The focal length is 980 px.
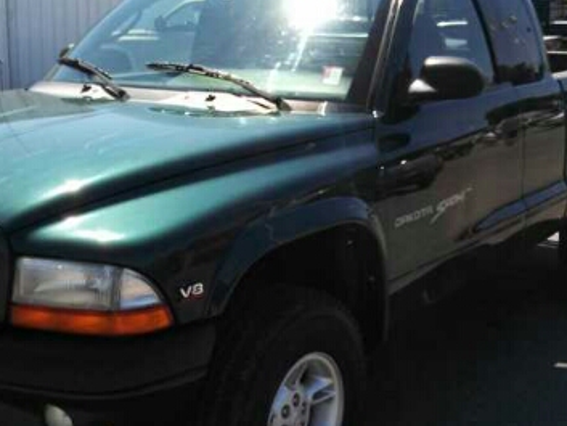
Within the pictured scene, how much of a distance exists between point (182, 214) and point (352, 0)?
1.55m

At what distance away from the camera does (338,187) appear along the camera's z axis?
310 centimetres

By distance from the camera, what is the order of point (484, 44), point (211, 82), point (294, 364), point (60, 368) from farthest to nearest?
point (484, 44) → point (211, 82) → point (294, 364) → point (60, 368)

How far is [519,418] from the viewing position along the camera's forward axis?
405cm

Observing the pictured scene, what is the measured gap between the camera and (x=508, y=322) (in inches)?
209

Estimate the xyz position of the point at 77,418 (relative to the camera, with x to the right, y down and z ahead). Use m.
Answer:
(-0.51, 0.51, 2.39)

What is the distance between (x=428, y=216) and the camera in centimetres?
365

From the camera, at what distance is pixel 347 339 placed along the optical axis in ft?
10.2

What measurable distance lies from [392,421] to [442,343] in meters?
1.08

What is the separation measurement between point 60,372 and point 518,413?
235 cm

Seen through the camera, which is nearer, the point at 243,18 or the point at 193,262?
the point at 193,262

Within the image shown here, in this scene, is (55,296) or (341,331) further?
(341,331)

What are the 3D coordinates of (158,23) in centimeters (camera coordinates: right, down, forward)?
(-53, -81, 413)

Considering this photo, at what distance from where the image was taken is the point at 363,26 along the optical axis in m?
3.66

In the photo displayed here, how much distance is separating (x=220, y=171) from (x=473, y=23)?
1.97 meters

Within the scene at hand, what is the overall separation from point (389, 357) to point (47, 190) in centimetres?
255

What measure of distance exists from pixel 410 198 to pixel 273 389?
3.42 ft

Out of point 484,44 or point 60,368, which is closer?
point 60,368

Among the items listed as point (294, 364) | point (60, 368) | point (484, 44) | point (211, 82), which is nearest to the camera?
point (60, 368)

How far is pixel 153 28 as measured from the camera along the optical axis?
411cm

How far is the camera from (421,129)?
142 inches

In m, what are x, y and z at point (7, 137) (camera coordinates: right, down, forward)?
(-0.87, -0.24, 3.02)

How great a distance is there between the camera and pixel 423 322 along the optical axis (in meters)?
5.29
